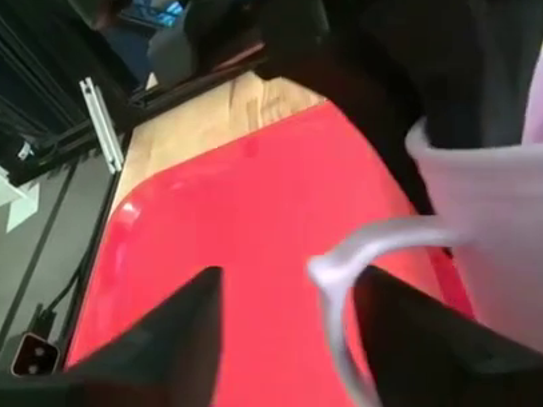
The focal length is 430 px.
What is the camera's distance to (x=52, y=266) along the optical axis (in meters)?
2.207

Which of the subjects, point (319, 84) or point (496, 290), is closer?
point (496, 290)

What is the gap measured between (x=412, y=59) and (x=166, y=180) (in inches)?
17.76

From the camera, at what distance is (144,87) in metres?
0.748

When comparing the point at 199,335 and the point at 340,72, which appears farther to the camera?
the point at 340,72

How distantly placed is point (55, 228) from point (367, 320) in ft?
8.827

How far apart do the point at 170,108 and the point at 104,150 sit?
12.6 centimetres

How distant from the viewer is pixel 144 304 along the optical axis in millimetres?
421

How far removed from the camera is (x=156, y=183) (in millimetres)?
525

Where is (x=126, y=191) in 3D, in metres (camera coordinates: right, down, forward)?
(-0.202, -0.017, 0.587)

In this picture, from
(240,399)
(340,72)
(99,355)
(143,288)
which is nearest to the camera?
(99,355)

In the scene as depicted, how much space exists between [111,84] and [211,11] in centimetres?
58.8

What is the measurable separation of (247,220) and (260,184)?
0.155 ft

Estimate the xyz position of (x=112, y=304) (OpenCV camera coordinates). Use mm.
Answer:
(-167, 106, 441)

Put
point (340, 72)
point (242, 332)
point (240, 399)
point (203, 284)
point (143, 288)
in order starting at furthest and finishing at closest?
point (143, 288) > point (242, 332) > point (240, 399) > point (340, 72) > point (203, 284)

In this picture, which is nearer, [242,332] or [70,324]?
[242,332]

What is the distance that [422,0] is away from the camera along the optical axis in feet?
0.310

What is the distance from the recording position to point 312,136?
47.2 cm

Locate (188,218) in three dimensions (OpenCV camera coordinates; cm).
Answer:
(-9.3, 1.6, 47.9)

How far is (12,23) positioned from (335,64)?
8.722 feet

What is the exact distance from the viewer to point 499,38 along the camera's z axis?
97 millimetres

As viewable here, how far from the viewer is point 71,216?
246.2 centimetres

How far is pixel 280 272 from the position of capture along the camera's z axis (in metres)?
0.372
